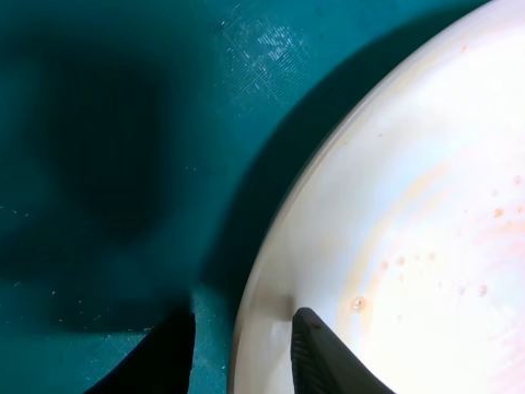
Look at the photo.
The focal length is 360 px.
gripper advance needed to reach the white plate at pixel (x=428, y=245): 1.9 centimetres
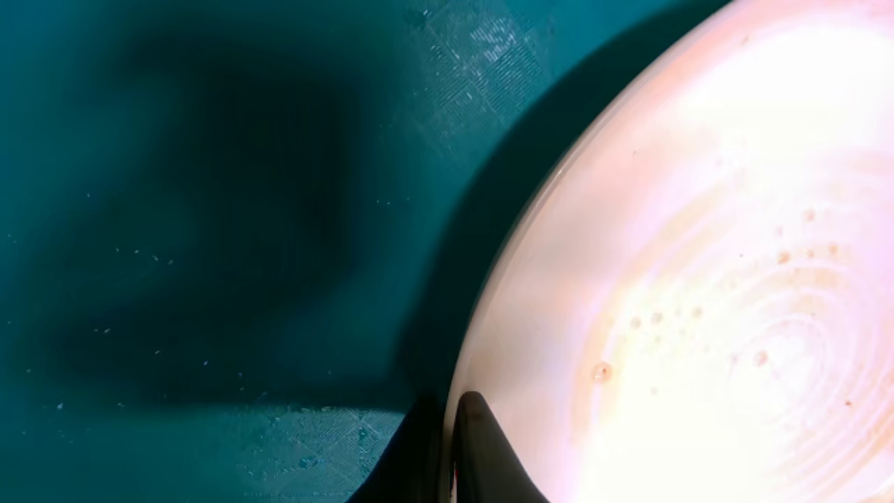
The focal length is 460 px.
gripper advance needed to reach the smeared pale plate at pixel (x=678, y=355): 1.3 centimetres
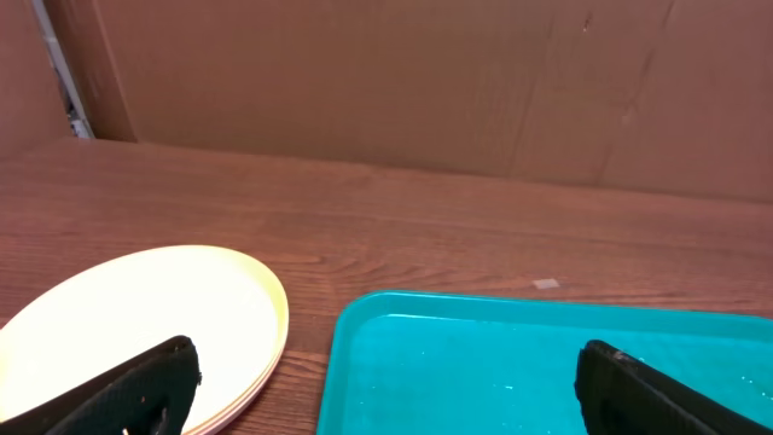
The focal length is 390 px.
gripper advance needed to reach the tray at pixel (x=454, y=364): 14.8 centimetres
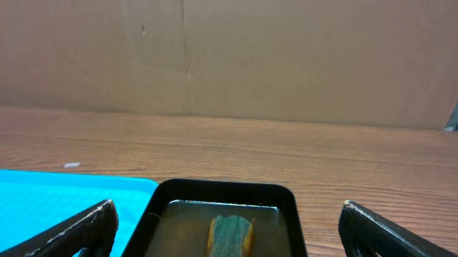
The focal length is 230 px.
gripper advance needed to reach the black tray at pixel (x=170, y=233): 14.0 centimetres
